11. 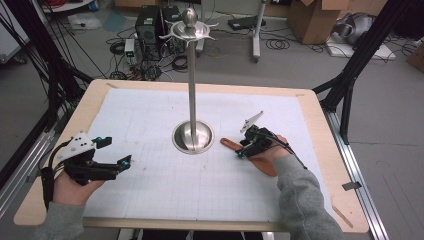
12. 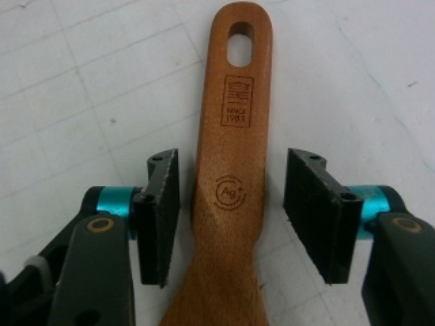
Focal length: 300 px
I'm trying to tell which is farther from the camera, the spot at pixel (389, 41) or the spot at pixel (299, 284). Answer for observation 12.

the spot at pixel (389, 41)

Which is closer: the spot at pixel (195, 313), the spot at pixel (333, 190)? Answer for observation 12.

the spot at pixel (333, 190)

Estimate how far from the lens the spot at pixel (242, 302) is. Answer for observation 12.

9.5 centimeters

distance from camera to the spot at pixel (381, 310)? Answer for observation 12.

6.4 centimeters

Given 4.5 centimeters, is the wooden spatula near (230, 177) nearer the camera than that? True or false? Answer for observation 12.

false

